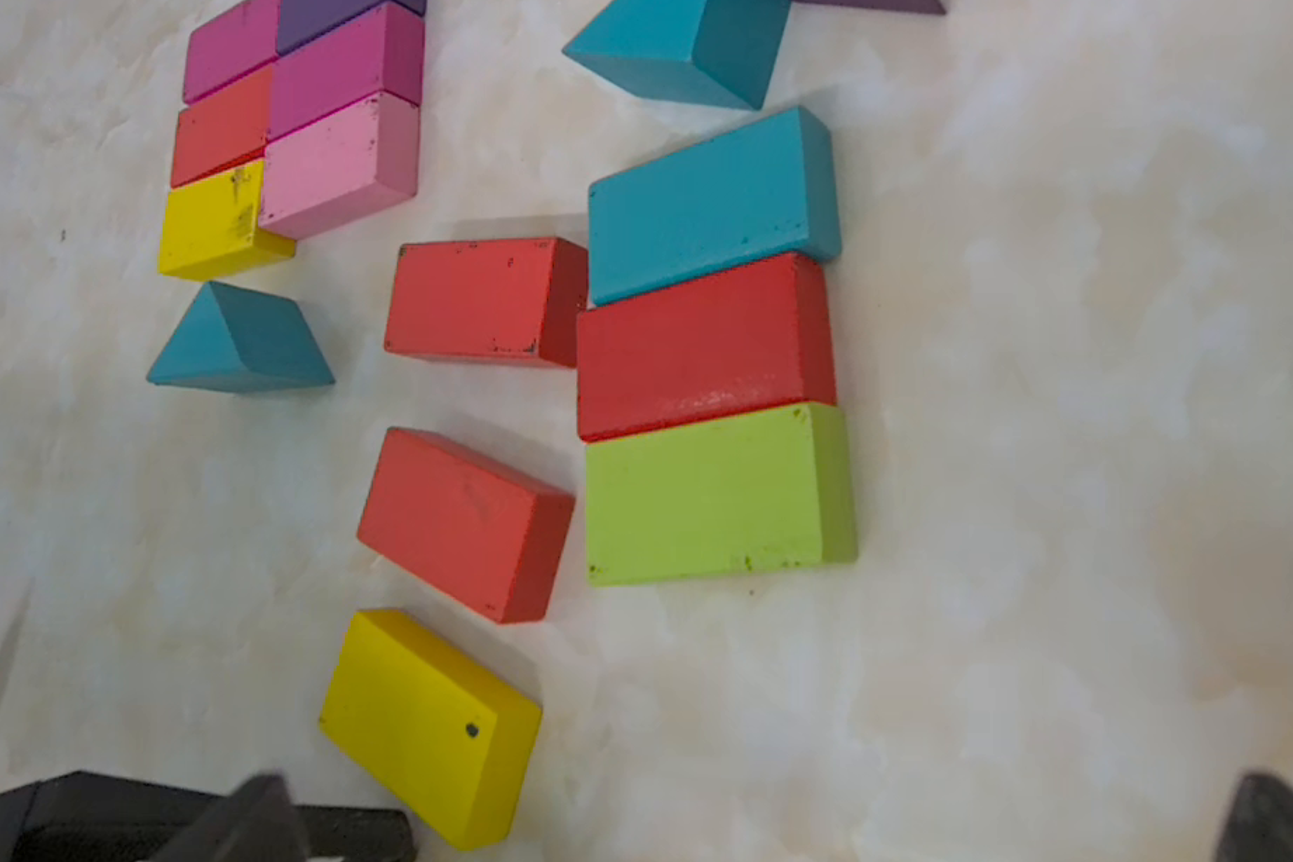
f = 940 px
- the teal brick at <727, 203> width: 2.9 centimetres
